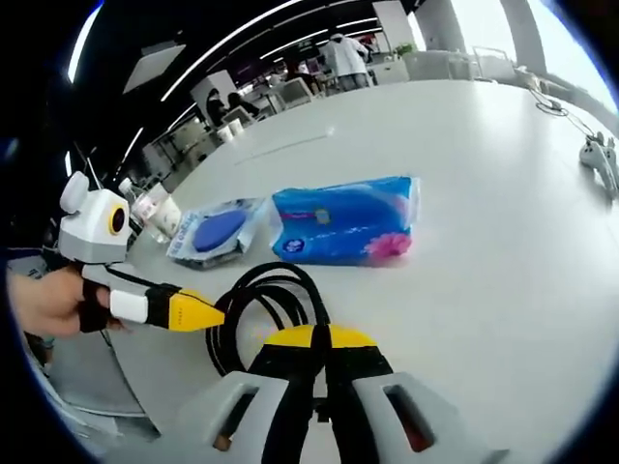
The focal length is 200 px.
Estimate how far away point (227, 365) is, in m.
0.131
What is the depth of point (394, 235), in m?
0.153
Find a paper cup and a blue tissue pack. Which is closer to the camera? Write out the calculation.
Paper cup: pixel (237, 128), depth ≈ 96.1 cm
Blue tissue pack: pixel (346, 224), depth ≈ 18.5 cm
Depths: 18.5 < 96.1
Closer to the camera: blue tissue pack
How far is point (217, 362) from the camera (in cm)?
13.4
